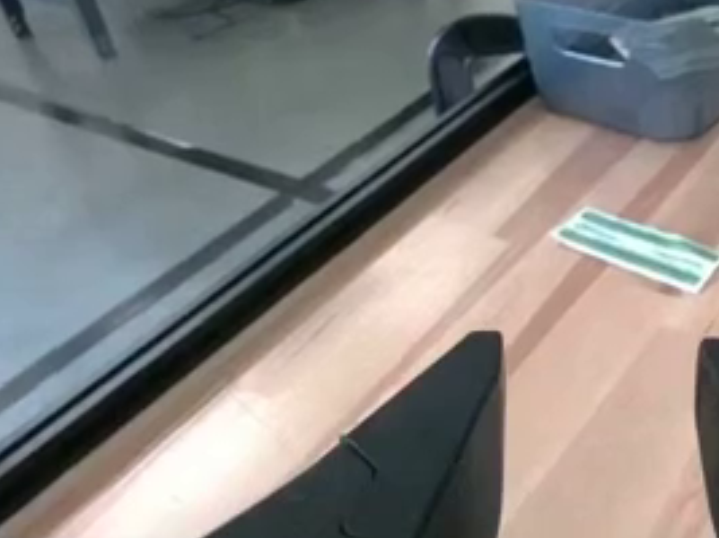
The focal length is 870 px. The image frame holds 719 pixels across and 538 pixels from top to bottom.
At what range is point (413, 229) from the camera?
0.50 metres

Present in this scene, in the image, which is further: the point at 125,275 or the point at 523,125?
the point at 125,275

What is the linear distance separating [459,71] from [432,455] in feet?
1.93

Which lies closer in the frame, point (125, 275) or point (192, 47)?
point (125, 275)

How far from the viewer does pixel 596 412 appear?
356 millimetres

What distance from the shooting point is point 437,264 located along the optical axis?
0.47m

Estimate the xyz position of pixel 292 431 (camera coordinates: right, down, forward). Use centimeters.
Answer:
(-2.7, 7.0, 39.6)

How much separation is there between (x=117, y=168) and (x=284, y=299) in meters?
2.35

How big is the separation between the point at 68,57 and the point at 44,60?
95mm

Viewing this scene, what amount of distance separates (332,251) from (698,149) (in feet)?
0.74

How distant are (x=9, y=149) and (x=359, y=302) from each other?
109.54 inches

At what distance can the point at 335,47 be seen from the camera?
3.16 m

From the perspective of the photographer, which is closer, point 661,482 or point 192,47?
point 661,482

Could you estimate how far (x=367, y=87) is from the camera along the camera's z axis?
2.81m

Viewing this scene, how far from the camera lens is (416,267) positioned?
47.1 centimetres

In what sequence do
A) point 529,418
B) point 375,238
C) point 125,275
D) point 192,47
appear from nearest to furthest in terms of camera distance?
point 529,418 → point 375,238 → point 125,275 → point 192,47

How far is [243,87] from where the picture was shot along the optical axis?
3.03 m

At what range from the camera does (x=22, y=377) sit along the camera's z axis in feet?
6.54

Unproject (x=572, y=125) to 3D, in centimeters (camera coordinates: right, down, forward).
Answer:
(14.0, -9.5, 55.8)

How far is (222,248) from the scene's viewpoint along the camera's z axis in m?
2.23

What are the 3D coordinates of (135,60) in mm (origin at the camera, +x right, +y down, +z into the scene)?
(-810, -782, 3447)

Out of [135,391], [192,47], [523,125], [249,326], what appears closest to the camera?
[135,391]

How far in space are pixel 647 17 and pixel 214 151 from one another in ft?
6.98
